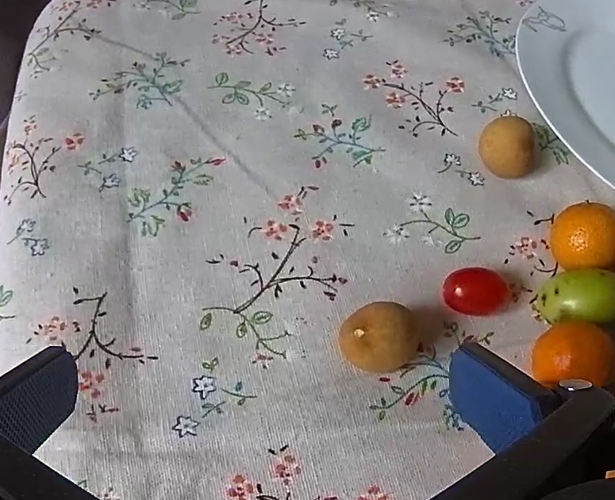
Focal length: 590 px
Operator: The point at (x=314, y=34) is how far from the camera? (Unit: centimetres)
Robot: approx. 33 centimetres
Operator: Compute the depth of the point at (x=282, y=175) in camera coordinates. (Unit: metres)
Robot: approx. 0.27 metres
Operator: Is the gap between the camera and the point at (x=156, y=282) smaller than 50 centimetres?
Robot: yep
